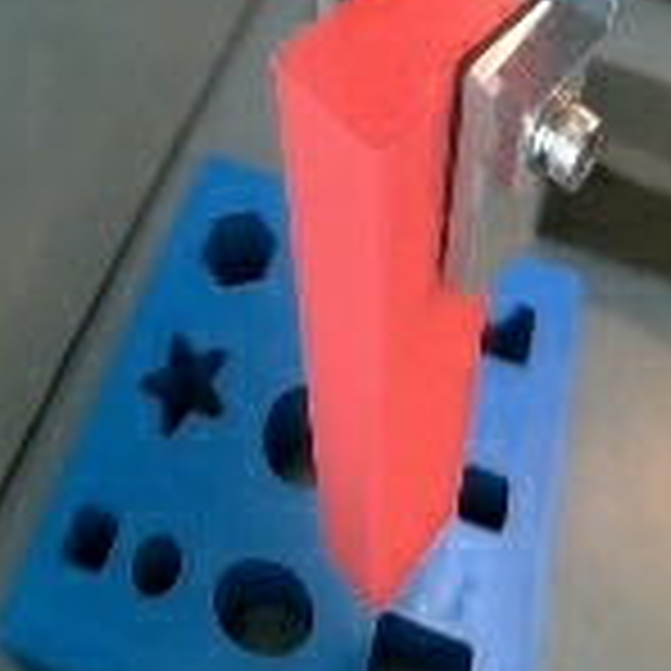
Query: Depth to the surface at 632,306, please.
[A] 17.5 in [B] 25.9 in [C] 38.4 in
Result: [A] 17.5 in
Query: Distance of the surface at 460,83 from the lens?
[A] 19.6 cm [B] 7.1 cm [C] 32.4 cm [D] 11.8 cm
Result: [D] 11.8 cm
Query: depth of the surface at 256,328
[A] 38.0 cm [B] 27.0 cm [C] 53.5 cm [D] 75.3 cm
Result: [A] 38.0 cm
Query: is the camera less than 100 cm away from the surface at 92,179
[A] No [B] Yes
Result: [B] Yes
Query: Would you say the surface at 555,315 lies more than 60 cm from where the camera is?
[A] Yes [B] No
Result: [B] No
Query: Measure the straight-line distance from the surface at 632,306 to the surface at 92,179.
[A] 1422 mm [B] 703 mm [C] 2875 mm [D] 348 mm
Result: [D] 348 mm
